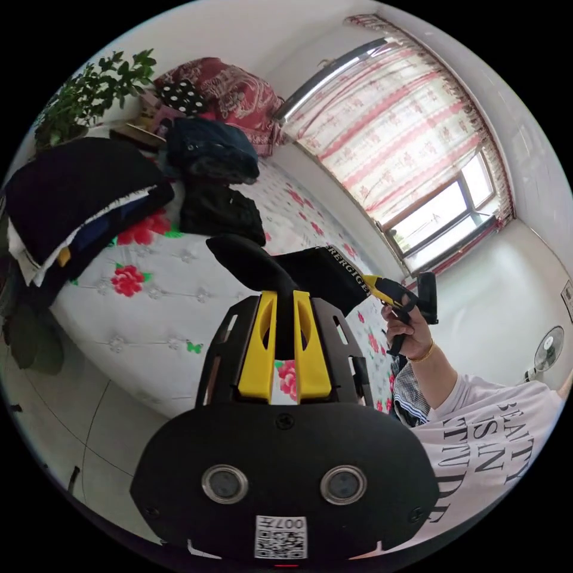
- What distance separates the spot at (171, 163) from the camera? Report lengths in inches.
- 19.2 in.
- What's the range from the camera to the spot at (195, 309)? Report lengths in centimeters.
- 41.5 cm.
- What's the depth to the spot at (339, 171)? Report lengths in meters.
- 1.761 m.
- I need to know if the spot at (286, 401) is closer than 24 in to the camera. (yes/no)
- Yes.
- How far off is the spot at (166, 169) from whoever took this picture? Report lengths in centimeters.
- 47.5 cm.
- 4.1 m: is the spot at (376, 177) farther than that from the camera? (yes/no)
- No.
